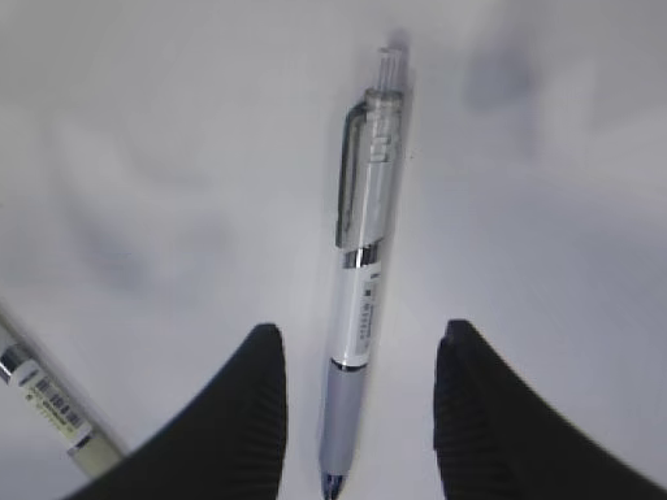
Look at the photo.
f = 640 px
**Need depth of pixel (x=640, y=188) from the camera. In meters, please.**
The depth is 0.168m.

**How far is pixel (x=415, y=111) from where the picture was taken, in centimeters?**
That's 17.6cm.

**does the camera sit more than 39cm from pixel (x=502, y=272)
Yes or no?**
No.

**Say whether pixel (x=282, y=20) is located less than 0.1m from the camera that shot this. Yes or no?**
No.

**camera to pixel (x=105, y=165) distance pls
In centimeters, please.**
Estimated at 20.7cm.

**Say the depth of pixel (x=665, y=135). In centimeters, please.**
Maybe 16.2cm.

